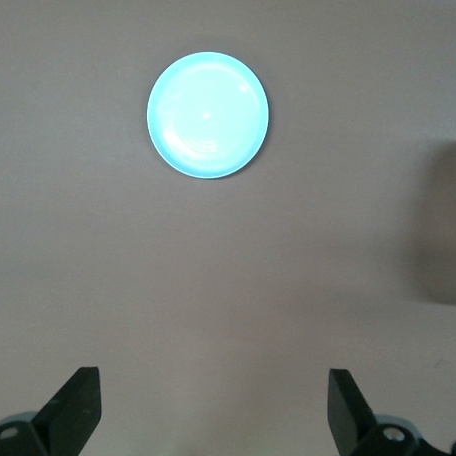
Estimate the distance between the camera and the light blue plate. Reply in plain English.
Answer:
59.3 centimeters.
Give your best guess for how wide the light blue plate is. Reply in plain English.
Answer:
Something like 18.7 centimeters.
